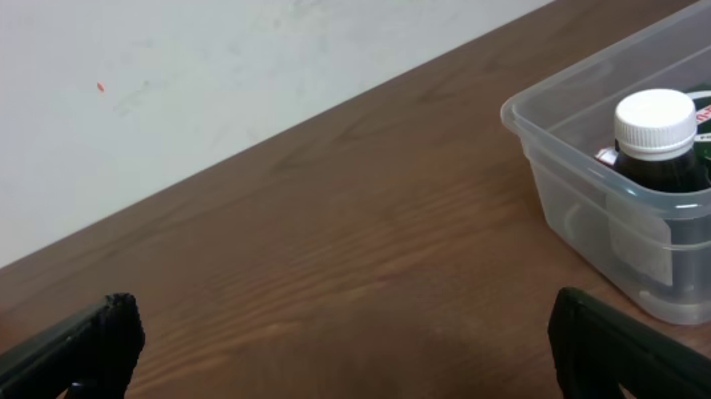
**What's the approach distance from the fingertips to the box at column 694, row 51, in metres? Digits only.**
0.225

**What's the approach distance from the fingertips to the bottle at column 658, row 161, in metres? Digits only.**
0.107

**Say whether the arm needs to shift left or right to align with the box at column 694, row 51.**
right

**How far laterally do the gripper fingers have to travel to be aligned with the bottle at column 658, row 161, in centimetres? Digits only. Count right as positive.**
+15.0

